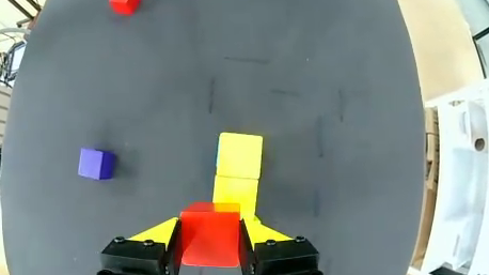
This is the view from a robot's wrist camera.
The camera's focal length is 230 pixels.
**right or left: where does the purple cube located at (96, 163) have to go to get to the yellow cube located at (238, 159)?**
right

**The location of the red cube located at (124, 1): how do I move the purple cube located at (96, 163) there, using the camera's left/right, up/down and forward/back? I need it in inches.**
right: 0.2 in, up: 8.0 in, forward: 0.9 in

**Answer farther or closer: relative to the camera, which way must the yellow cube located at (238, 159) move to reach the red cube located at (124, 1)?**
farther

**Image-space vertical direction needed to move the yellow cube located at (238, 159) onto the red cube located at (124, 1): up or down?**
up

**Suppose the fingers open to 2 in. Is the yellow cube located at (238, 159) too wide to slip between them?**
no

